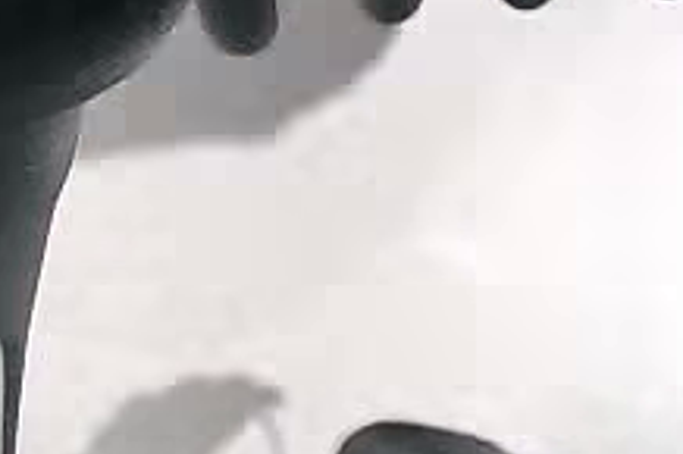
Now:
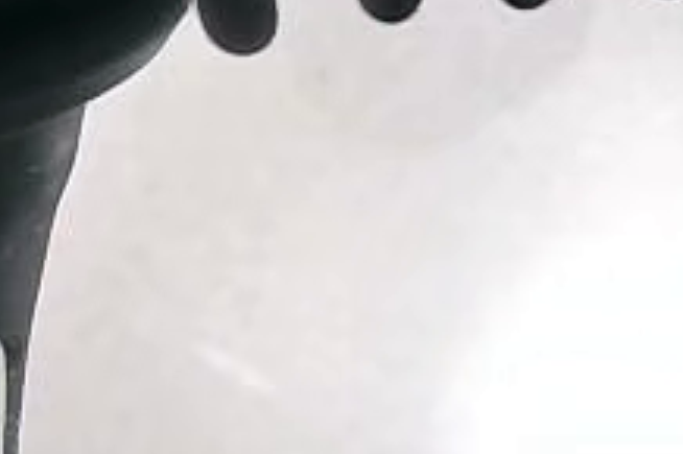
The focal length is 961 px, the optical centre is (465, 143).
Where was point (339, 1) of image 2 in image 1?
out of view
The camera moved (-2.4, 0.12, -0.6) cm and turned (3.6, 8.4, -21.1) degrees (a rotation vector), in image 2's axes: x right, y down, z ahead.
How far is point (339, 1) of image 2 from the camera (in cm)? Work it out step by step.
In image 1: out of view, so can't triangulate
Estimated depth ≈ 71.1 cm
